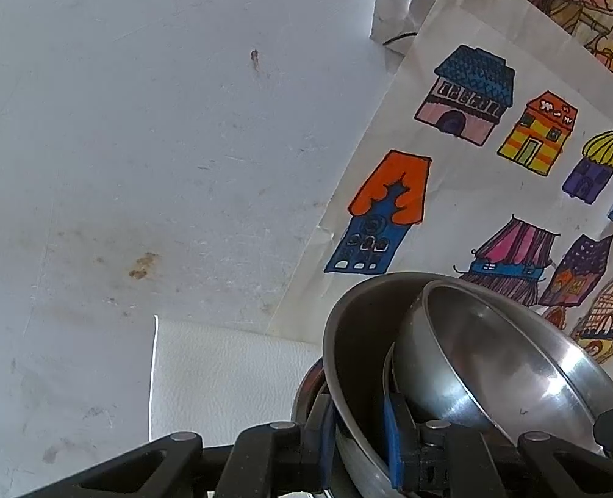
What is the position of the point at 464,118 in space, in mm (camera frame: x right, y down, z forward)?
(79, -69, 218)

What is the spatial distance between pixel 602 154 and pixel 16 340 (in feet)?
1.288

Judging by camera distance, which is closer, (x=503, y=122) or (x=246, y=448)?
(x=246, y=448)

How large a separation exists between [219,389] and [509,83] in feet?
0.712

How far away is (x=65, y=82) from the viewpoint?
18.2cm

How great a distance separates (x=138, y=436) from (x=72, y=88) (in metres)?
0.249

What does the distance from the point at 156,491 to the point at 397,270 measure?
0.710ft

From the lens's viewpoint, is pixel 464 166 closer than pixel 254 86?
No

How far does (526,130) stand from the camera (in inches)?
8.89

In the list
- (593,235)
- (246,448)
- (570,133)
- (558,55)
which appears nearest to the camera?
(246,448)

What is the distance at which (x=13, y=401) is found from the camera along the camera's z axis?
27.6cm

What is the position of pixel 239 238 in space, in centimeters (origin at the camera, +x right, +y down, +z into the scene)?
(-3.6, -0.6, 24.1)

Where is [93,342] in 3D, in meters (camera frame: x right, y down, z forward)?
(-0.136, 0.055, 0.261)

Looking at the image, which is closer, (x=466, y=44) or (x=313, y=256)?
(x=466, y=44)

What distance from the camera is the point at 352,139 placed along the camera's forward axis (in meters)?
0.220

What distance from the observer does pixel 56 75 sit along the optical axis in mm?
180

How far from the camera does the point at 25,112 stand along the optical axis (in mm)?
185

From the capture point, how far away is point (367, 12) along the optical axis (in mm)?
186

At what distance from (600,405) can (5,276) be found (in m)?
0.338

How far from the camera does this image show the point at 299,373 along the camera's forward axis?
9.94 inches

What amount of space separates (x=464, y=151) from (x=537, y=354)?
11.4cm

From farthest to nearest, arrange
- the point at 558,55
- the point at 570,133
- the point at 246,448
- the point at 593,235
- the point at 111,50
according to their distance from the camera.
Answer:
1. the point at 593,235
2. the point at 570,133
3. the point at 558,55
4. the point at 111,50
5. the point at 246,448

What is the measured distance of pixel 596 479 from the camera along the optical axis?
0.218 feet
